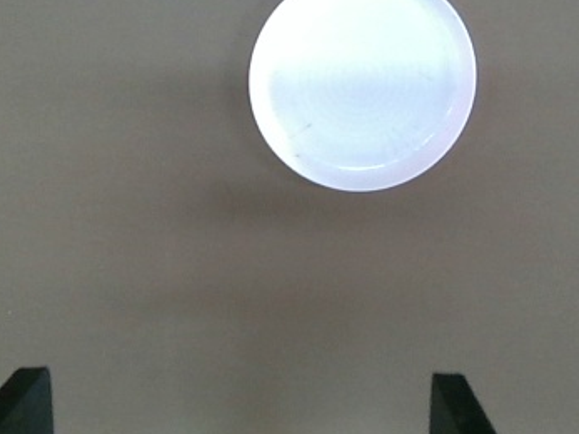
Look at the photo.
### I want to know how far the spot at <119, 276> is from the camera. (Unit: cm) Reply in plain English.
The spot at <119, 276> lies at roughly 60.3 cm from the camera.

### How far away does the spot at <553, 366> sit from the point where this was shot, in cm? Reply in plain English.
Measured from the camera, the spot at <553, 366> is 64.1 cm away.

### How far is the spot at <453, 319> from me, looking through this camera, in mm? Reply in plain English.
The estimated depth of the spot at <453, 319> from the camera is 621 mm.

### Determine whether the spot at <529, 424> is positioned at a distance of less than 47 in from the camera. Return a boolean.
true

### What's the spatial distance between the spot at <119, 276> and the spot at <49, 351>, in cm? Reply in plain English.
From the spot at <119, 276> to the spot at <49, 351> it is 10.8 cm.

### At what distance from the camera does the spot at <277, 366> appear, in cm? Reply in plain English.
In camera coordinates, the spot at <277, 366> has a depth of 63.9 cm.

